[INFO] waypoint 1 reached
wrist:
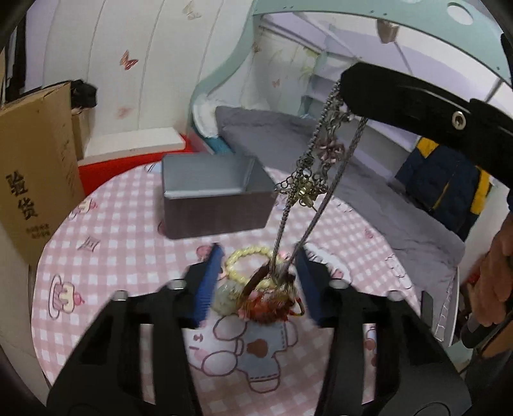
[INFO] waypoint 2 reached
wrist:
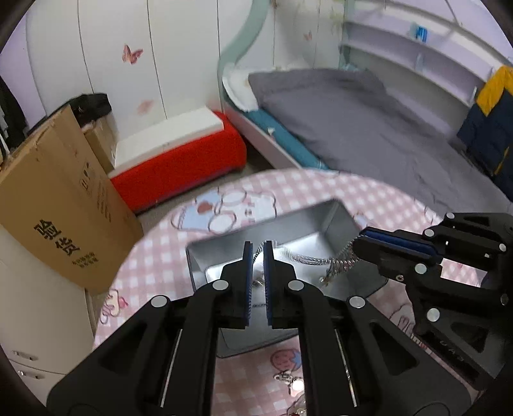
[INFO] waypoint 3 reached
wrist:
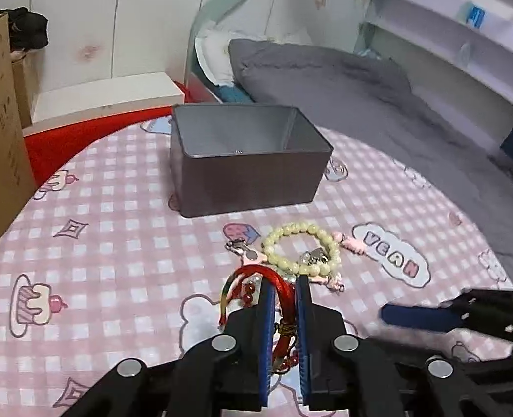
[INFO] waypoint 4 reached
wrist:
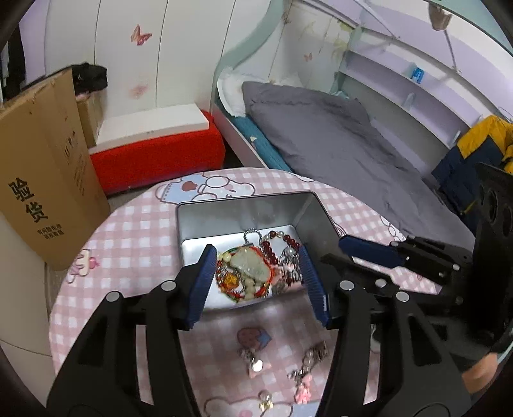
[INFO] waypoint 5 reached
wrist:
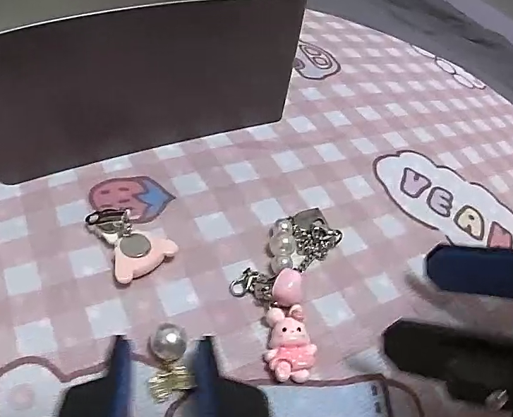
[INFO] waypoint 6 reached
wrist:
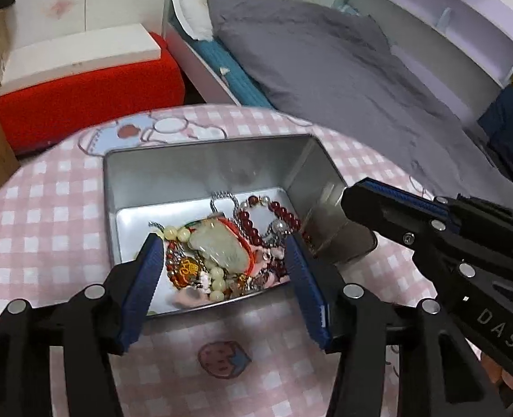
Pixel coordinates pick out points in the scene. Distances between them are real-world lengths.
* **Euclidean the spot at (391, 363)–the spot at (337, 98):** 0.74 meters
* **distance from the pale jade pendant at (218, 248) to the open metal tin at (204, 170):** 0.05 meters
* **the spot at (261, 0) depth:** 0.92 meters
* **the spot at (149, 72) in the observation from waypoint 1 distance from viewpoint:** 0.92 meters
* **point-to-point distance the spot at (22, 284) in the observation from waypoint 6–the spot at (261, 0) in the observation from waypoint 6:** 1.22 meters
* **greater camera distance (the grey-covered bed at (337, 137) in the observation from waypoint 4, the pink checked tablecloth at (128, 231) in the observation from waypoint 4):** the grey-covered bed
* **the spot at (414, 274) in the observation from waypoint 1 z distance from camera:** 0.55 meters
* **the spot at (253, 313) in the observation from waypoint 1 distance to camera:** 0.17 meters
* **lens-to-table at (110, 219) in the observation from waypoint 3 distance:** 0.25 meters
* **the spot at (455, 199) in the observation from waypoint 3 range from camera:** 0.77 meters
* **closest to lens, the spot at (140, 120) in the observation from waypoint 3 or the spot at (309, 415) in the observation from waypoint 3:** the spot at (309, 415) in the observation from waypoint 3
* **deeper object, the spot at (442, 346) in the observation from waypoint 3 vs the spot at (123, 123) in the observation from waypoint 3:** the spot at (123, 123) in the observation from waypoint 3
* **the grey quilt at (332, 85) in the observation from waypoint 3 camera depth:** 1.18 meters
